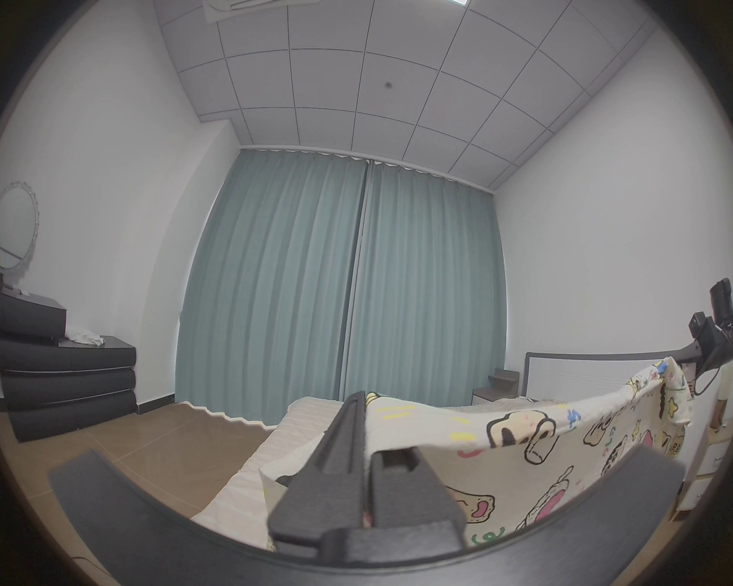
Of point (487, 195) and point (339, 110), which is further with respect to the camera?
point (487, 195)

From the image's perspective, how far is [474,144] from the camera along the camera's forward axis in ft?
5.30

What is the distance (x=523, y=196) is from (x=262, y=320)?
2978 millimetres

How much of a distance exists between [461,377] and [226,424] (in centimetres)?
222.3

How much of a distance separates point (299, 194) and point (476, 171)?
2100mm

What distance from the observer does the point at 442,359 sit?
5.707ft

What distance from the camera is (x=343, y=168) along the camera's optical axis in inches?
78.85

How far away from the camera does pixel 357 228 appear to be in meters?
1.87

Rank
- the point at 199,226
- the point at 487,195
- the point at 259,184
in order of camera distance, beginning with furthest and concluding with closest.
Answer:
the point at 487,195, the point at 259,184, the point at 199,226

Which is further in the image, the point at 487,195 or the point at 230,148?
the point at 487,195

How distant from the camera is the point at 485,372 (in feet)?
5.86

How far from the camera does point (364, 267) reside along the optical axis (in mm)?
1802

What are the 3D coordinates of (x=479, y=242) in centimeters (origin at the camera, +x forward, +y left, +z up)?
(205.8, -132.2, 58.5)

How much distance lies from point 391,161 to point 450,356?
2.25 metres

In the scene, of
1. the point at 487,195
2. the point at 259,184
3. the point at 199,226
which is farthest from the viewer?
the point at 487,195

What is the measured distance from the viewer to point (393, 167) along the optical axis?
6.889ft

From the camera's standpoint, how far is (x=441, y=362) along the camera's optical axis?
1.74 m

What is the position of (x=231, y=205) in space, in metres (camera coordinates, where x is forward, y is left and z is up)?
(1.734, 1.405, 0.917)

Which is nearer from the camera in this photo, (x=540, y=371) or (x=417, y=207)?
(x=540, y=371)

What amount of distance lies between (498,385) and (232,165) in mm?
3876

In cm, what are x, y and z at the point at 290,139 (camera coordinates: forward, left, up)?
(183.5, 86.4, 176.7)

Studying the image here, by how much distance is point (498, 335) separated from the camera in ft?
6.16

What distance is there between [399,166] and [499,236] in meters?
1.52
